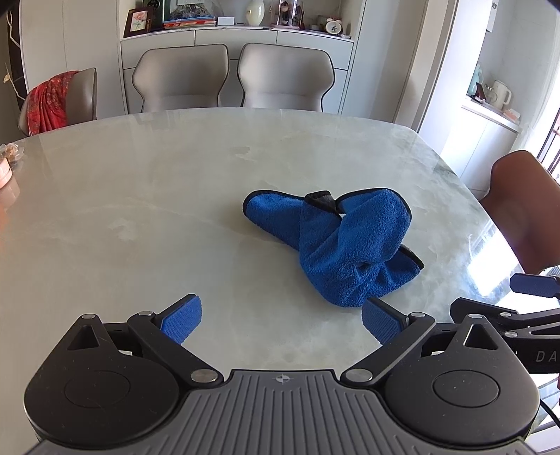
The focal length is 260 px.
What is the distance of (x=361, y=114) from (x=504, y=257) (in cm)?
138.1

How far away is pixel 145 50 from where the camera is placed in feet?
3.44

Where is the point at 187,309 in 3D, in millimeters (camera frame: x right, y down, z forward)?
(-43, 38, 114)

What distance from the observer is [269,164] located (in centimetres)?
50.5

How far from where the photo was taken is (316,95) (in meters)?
1.21

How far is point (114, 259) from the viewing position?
12.25 inches

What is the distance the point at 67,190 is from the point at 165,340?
51.5cm

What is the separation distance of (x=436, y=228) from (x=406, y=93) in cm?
138.8

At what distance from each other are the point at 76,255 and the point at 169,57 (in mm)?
1090

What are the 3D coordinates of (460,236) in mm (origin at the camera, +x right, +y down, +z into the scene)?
(350, 13, 431)

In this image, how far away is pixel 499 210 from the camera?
2.471ft

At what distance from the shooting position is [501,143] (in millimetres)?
1622

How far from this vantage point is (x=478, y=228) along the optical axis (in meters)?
0.46

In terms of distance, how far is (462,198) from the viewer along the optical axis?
53.2 cm

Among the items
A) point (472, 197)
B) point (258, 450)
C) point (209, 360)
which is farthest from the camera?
point (472, 197)

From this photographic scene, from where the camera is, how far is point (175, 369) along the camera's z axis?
0.200 ft

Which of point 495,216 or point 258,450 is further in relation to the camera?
point 495,216

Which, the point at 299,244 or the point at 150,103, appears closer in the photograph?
the point at 299,244

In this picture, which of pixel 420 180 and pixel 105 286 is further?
pixel 420 180

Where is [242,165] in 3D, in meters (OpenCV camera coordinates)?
(-0.071, -0.117, 0.491)

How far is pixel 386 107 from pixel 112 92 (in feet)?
5.53

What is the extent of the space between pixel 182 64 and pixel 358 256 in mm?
1188

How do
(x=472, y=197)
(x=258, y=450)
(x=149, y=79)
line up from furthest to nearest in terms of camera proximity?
(x=149, y=79) → (x=472, y=197) → (x=258, y=450)
